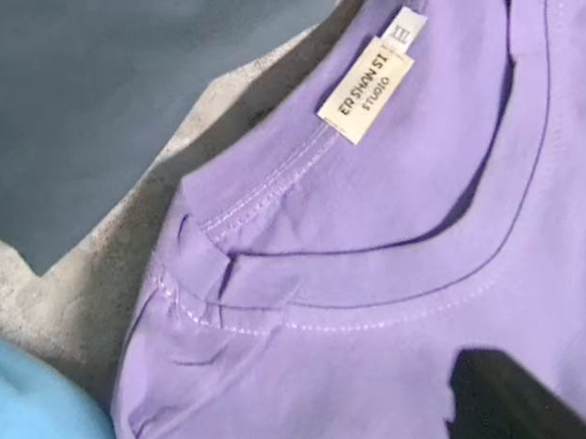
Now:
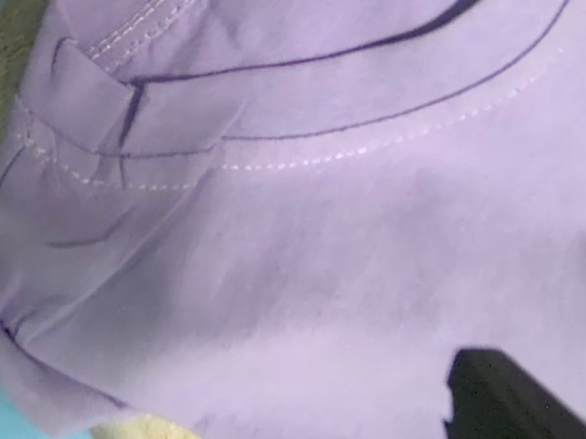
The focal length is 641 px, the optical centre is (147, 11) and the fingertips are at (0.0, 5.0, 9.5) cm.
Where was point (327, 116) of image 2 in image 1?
[359, 295]
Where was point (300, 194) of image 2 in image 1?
[340, 352]
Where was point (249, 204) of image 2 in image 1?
[305, 354]
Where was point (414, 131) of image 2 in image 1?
[417, 314]
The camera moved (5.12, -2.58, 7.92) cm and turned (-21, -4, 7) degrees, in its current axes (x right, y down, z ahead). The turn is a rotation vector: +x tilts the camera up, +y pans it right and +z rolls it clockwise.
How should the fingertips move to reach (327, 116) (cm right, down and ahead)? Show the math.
Match in image 1: (359, 295)
Lens distortion: small, but non-square pixels can throw off triangulation
Depth ≈ 14.7 cm
Right of the camera ≈ 4.1 cm
Down from the camera ≈ 2.2 cm
From the fingertips = (right, down, depth) - fingertips = (4.1, 2.2, 14.7) - (0.0, 5.0, 9.5) = (4.1, -2.8, 5.2) cm
Would closing now pinch that exact spot? no
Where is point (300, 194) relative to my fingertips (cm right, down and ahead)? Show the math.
Match in image 1: (340, 352)
Lens distortion: small, but non-square pixels can throw off triangulation
Depth ≈ 14.6 cm
Right of the camera ≈ 3.5 cm
Down from the camera ≈ 3.9 cm
From the fingertips = (right, down, depth) - fingertips = (3.5, 3.9, 14.6) - (0.0, 5.0, 9.5) = (3.5, -1.1, 5.1) cm
Would closing now pinch that exact spot? no
